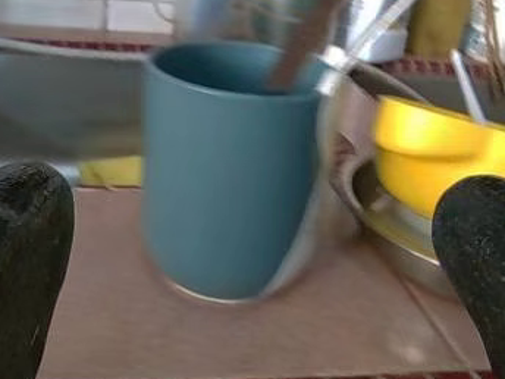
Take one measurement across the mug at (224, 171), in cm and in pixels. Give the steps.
Actual size ≈ 7.0 cm
Edges: (143, 170), (322, 173)
Size in the image = √((322 − 143)² + (173 − 170)²) = 179 px
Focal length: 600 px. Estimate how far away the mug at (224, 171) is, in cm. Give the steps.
Depth = focal length × actual size ÷ size in the image = 600 × 7.0 ÷ 179 = 23.5 cm
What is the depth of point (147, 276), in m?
0.25
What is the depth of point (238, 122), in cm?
20.6
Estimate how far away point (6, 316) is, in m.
0.07
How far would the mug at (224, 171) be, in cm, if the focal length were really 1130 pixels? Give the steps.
Depth = focal length × actual size ÷ size in the image = 1130 × 7.0 ÷ 179 = 44.2 cm
